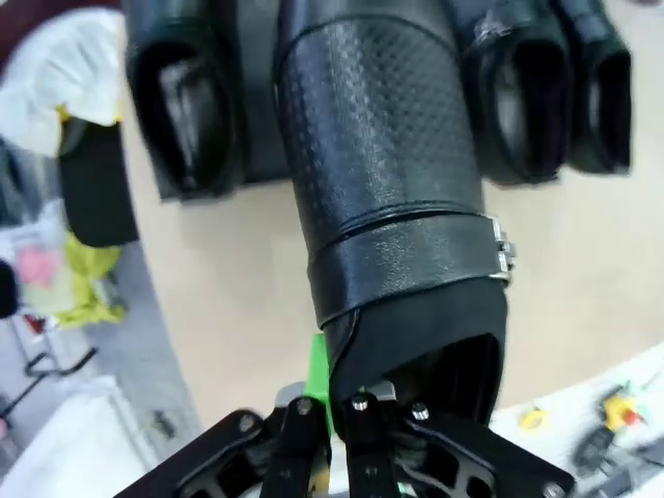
Tell me the distance from the camera to the held shoe at (384, 166).
=> 110 millimeters
What's the range from the camera to the spot at pixel (145, 280)?
=> 1308 millimeters
Is the separation between the spot at pixel (513, 482) and the camera under 30 millimeters? True or false?
=> False
Checking: how far is the spot at pixel (364, 228) from my camera right now?
=> 109 millimeters
Which has the lower depth value, the spot at pixel (360, 218) or the spot at pixel (157, 430)?
=> The spot at pixel (360, 218)
Nearer to camera: the spot at pixel (97, 108), or the spot at pixel (272, 97)?
=> The spot at pixel (272, 97)
Between the held shoe at (384, 166) and the spot at pixel (97, 108), how far is it?
=> 925 millimeters
